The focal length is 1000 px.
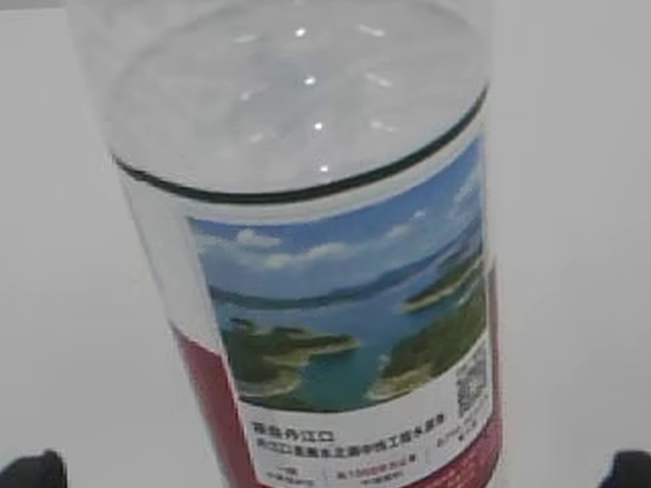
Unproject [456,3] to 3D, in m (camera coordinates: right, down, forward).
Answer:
(0.059, -0.109, 0.457)

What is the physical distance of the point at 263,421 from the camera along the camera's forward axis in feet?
0.58

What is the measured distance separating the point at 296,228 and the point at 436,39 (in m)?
0.30

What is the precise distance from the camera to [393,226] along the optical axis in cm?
15.0

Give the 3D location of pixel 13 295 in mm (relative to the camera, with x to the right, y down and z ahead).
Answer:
(-103, 17, 331)

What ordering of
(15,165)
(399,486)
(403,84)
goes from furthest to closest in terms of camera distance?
(15,165)
(399,486)
(403,84)

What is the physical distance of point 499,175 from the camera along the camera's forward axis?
35.0 cm

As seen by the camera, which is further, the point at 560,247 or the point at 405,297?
the point at 560,247

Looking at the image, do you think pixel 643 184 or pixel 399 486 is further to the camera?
pixel 643 184

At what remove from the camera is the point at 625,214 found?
326 millimetres

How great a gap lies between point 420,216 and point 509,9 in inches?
12.38

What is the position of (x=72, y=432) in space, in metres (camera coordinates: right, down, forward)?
(-0.072, 0.053, 0.281)

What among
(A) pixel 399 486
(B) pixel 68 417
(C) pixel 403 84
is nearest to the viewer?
(C) pixel 403 84

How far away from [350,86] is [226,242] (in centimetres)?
3.0

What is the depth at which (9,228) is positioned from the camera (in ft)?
1.18

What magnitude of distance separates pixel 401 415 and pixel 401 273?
3.1cm

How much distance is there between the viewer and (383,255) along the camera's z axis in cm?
15.2

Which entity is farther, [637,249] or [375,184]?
[637,249]

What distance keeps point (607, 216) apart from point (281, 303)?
19.8 cm

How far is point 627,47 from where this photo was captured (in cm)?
40.4

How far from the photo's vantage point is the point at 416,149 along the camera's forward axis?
0.476ft

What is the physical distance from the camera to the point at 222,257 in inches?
5.99

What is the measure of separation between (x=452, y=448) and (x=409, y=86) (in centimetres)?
7.5
